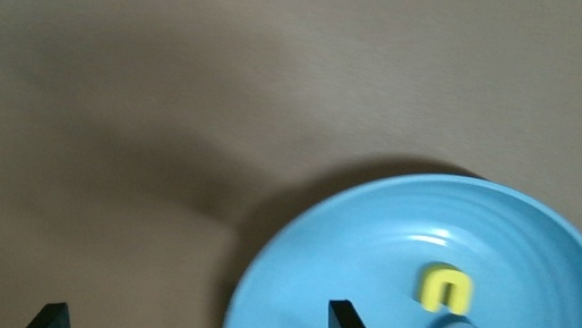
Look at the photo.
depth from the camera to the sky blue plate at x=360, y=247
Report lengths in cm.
Depth: 22.7 centimeters.

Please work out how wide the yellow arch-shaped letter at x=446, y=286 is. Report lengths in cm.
I'd estimate 2.6 centimeters.

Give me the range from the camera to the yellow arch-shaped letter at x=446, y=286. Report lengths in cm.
The depth is 22.9 centimeters.

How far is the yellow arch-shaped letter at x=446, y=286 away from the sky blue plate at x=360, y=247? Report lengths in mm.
51 millimeters

